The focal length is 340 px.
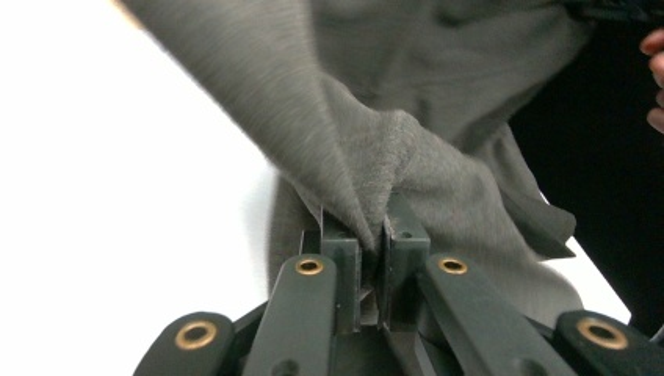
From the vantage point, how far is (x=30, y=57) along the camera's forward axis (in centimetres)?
22.8

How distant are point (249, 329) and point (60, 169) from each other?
213 millimetres

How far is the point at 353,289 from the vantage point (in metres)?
0.083

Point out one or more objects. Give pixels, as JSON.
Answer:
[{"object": "grey garment", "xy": [439, 94]}]

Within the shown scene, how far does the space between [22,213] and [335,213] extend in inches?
7.99

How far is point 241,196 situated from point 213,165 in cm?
3.2

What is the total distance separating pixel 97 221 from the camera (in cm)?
20.6

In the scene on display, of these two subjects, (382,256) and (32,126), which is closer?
(382,256)

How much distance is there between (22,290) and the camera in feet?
0.581

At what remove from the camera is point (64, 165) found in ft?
0.692

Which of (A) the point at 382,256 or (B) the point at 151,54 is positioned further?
(B) the point at 151,54

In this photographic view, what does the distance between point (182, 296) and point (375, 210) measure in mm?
171

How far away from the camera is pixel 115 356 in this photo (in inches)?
7.23

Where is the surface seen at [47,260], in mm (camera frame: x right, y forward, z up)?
(-157, 187, -41)

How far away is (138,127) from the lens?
0.798 feet

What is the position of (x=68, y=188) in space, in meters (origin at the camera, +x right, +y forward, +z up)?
(-0.161, 0.206, -0.001)

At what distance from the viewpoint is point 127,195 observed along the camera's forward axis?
8.70 inches

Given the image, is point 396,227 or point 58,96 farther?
point 58,96
